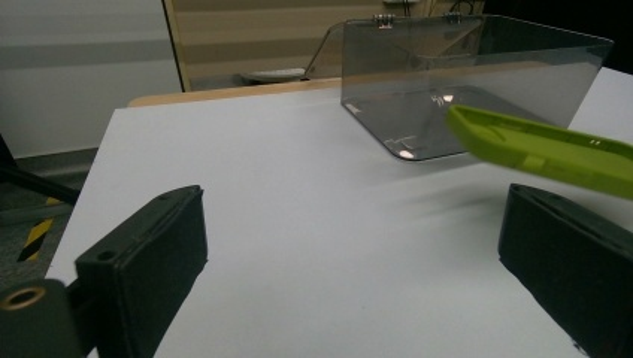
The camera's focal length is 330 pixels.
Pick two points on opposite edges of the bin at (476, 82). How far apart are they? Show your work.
Actual size ≈ 25.7 cm
Opposite edges: (342, 87), (588, 87)
Size in the image = 588 - 342 = 246 px
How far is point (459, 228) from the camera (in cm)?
23.8
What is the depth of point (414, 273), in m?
0.204
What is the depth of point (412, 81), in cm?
26.8
